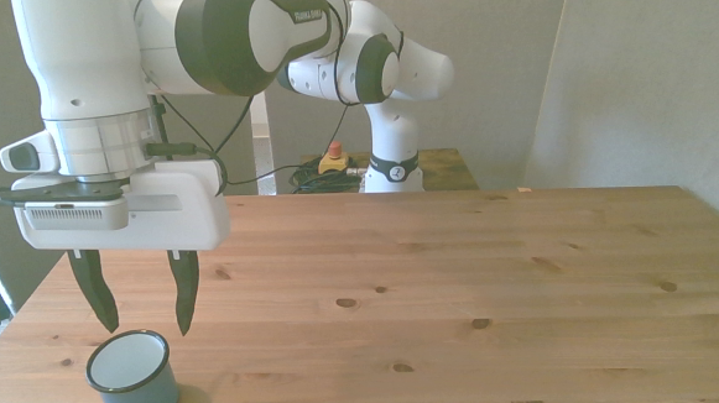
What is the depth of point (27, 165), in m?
0.407
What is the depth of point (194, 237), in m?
0.423
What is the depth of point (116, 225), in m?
0.432
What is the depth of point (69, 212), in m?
0.436
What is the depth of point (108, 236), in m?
0.438
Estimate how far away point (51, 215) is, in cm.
44.1
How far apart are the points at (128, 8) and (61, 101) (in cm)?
9.3
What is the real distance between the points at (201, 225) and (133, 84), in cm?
12.9
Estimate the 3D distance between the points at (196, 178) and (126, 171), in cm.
6.2
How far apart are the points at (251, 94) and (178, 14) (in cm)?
8.6
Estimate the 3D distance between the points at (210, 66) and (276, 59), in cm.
6.2
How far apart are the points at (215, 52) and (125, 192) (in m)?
0.144
